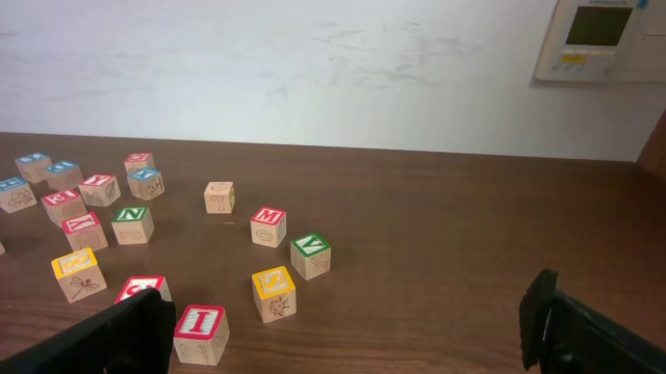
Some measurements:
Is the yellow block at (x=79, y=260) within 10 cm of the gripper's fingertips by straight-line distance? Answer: No
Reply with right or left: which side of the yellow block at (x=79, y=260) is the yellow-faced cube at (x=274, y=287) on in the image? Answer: Right
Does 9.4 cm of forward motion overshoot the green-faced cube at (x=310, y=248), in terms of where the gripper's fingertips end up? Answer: No
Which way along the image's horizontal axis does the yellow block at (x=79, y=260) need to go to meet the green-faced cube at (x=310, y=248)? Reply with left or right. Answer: Right
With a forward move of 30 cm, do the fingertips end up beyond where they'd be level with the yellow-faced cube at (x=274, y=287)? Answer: Yes
